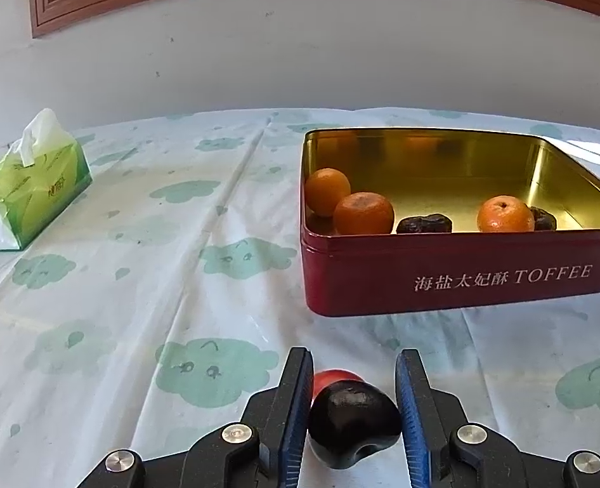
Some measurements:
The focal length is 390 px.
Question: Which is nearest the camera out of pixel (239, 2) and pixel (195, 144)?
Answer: Pixel (195, 144), by the look of it.

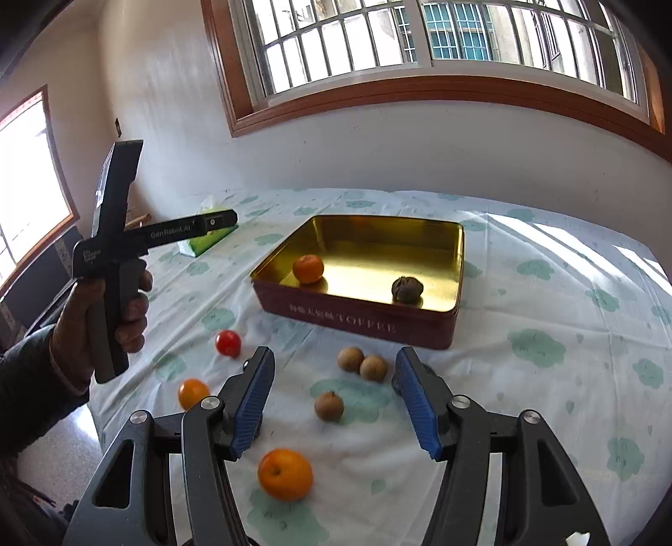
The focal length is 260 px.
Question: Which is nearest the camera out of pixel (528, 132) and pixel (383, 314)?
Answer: Pixel (383, 314), by the look of it.

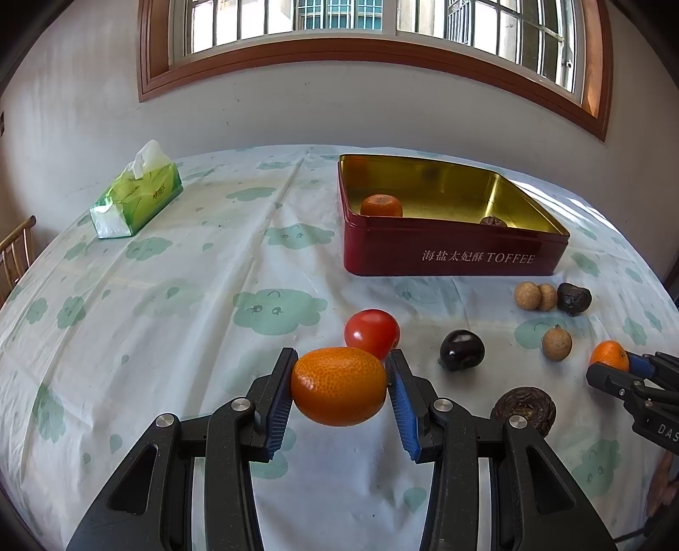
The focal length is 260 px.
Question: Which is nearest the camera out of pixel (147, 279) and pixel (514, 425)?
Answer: Pixel (514, 425), by the look of it.

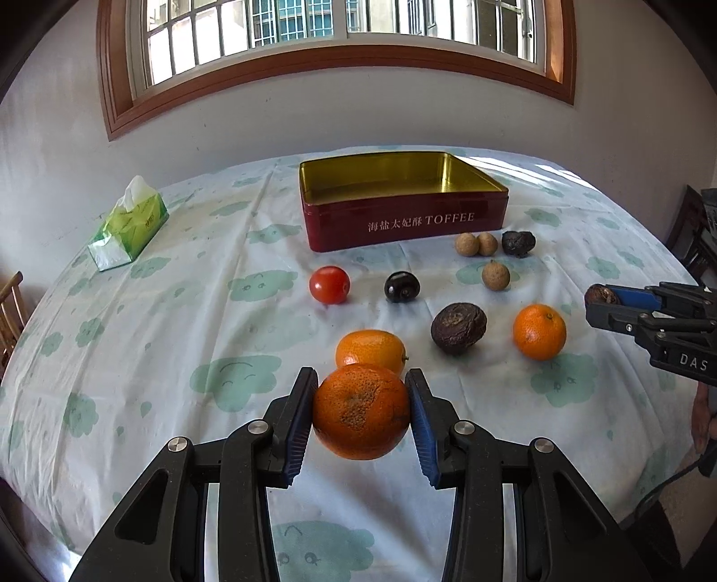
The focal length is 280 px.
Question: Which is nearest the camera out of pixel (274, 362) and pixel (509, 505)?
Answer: Pixel (509, 505), by the look of it.

